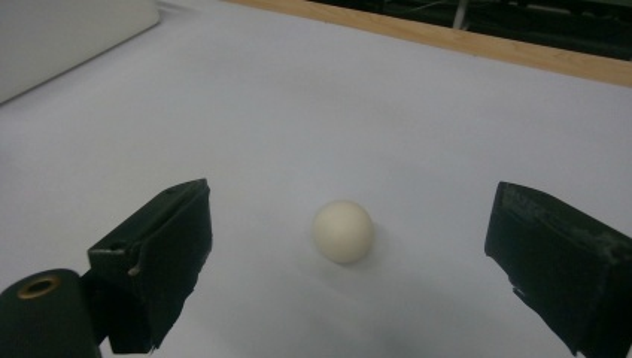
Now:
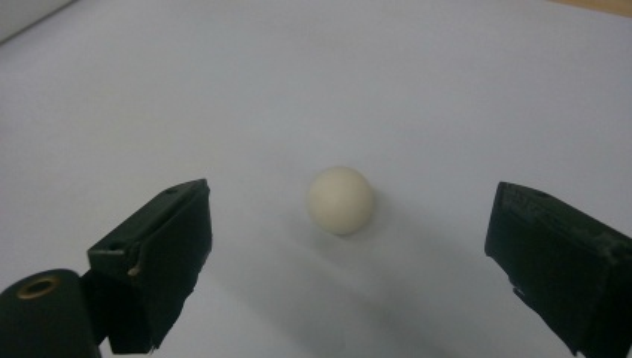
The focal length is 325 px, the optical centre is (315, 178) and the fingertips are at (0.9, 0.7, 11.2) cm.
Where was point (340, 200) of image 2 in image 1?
[345, 229]
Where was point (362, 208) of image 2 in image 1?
[365, 238]
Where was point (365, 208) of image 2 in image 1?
[367, 238]
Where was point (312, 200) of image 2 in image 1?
[317, 230]
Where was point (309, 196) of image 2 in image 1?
[313, 227]
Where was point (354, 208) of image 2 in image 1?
[357, 237]
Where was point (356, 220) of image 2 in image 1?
[359, 249]
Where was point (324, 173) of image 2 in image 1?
[328, 206]
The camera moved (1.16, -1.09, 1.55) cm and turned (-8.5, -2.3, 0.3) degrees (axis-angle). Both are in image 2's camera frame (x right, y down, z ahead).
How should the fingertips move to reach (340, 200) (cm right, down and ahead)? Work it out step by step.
Match in image 1: (345, 229)
Lens distortion: small
With the camera's turn undone = (345, 229) rotated by (8.5, 2.3, -0.3) degrees = (358, 180)
Disparity in y = 180 - 200 = -20 px
Pixels from centre = 180 - 178 = 2 px
Depth = (focal length * move down - pixels from centre * move ahead) / disparity = (325 * (-1.09) - 2 * 1.55) / (-20) = (-354.25 - 3.1) / (-20) = -357.35 / (-20) = 17.9 cm
Right of the camera = (x - centre x) * depth / focal length = (340 - 315) * 17.9 / 325 = 1.4 cm
Down from the camera = (y - centre y) * depth / focal length = (200 - 178) * 17.9 / 325 = 1.2 cm
Offset = (right, down, depth) - fingertips = (1.4, 1.2, 17.9) - (0.9, 0.7, 11.2) = (0.5, 0.5, 6.7) cm
Is that point where the fingertips would close? no
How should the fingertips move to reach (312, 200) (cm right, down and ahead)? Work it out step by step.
Match in image 1: (317, 230)
Lens distortion: small
With the camera's turn undone = (317, 230) rotated by (8.5, 2.3, -0.3) degrees = (330, 181)
Disparity in y = 181 - 200 = -19 px
Pixels from centre = 181 - 178 = 3 px
Depth = (focal length * move down - pixels from centre * move ahead) / disparity = (325 * (-1.09) - 3 * 1.55) / (-19) = (-354.25 - 4.65) / (-19) = -358.9 / (-19) = 18.9 cm
Right of the camera = (x - centre x) * depth / focal length = (312 - 315) * 18.9 / 325 = -0.2 cm
Down from the camera = (y - centre y) * depth / focal length = (200 - 178) * 18.9 / 325 = 1.3 cm
Offset = (right, down, depth) - fingertips = (-0.2, 1.3, 18.9) - (0.9, 0.7, 11.2) = (-1.1, 0.6, 7.7) cm
Is that point where the fingertips would close? no
